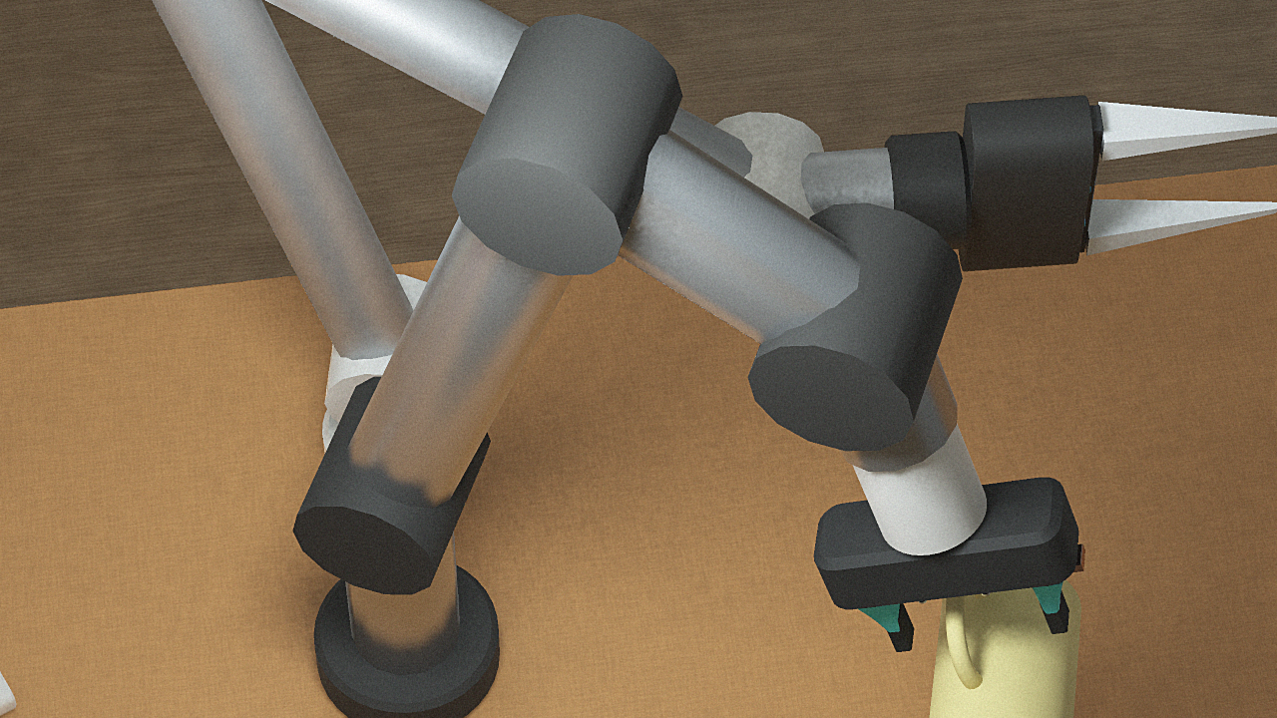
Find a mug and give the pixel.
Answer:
(1005, 657)

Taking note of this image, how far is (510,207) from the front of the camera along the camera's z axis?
1.600m

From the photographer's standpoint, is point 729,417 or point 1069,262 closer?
point 1069,262

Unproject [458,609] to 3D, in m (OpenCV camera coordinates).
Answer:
(-0.105, 0.147, 2.037)

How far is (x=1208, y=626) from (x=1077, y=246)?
31.9 cm

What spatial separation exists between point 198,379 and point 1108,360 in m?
0.576

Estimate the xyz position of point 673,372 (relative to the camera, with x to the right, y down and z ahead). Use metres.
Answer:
(0.022, 0.009, 2.201)

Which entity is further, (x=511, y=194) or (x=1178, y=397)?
(x=1178, y=397)

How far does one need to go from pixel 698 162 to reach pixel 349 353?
0.457 meters

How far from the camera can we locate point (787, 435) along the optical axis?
7.132ft

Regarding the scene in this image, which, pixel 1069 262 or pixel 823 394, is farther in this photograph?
pixel 1069 262

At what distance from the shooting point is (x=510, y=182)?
5.200ft

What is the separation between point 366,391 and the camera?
192.2 cm

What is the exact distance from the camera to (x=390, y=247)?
3014mm

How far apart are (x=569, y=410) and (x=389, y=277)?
22.0cm

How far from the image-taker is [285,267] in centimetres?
300.1

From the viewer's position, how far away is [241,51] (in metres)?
1.819

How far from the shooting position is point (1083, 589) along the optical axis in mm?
2111
